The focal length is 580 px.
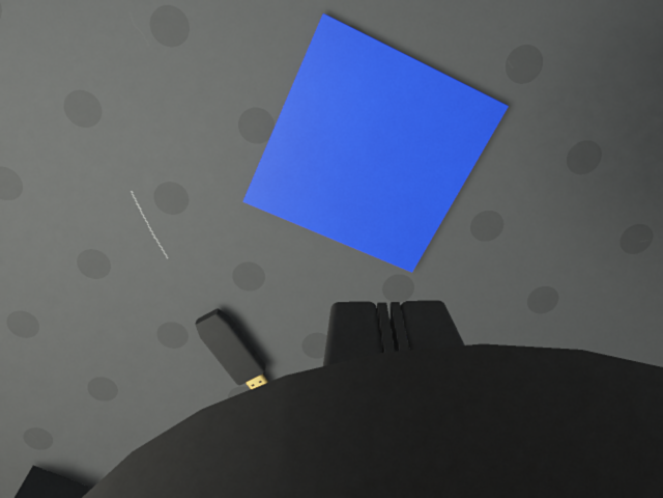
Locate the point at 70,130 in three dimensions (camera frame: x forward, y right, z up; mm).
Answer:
(203, -91, 41)

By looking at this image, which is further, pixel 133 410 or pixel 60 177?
pixel 133 410

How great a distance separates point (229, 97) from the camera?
0.20 m

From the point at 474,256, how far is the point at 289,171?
7.9 cm

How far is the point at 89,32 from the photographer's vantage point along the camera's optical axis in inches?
7.48

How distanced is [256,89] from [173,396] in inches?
5.34

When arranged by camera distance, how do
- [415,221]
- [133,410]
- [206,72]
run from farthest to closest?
[133,410] → [415,221] → [206,72]

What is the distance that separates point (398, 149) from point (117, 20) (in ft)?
0.34

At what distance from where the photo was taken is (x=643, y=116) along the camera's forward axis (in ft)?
0.68

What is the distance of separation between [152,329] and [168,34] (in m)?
0.11

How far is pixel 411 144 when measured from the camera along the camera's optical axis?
0.21 meters

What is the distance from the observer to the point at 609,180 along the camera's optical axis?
0.22m

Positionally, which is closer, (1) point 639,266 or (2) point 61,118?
(2) point 61,118

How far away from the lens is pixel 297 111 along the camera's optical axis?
0.657 ft

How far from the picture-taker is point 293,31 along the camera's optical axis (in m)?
0.19

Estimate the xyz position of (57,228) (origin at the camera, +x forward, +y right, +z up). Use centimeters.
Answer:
(21.8, -10.2, 0.8)

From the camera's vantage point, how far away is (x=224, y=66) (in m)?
0.20
